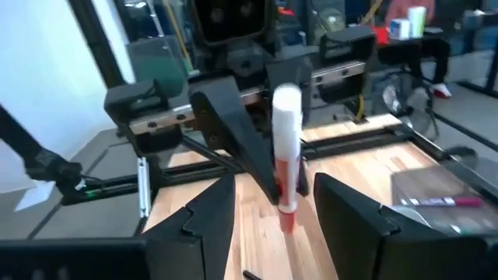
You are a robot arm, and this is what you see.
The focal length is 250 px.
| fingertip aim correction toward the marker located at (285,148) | 0 cm to the right and 2 cm up |
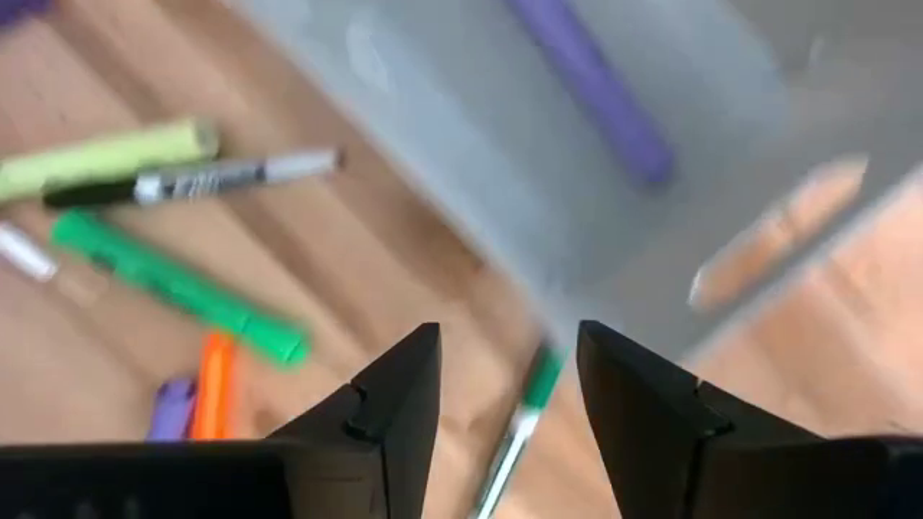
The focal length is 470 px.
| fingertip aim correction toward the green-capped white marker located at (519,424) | 1 cm to the right and 9 cm down |
